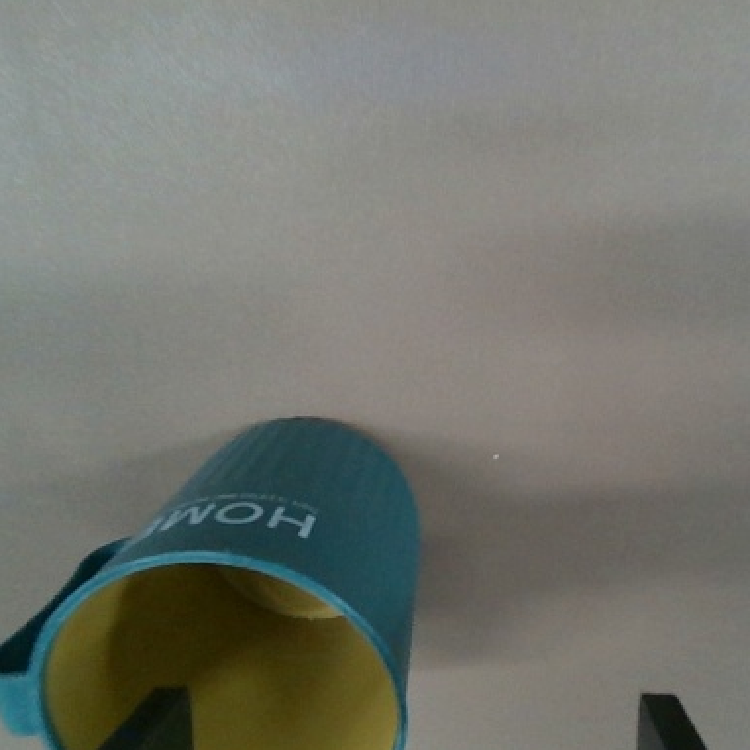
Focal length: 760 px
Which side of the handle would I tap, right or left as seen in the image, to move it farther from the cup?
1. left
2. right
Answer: 2
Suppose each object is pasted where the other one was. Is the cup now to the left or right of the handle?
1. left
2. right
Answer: 1
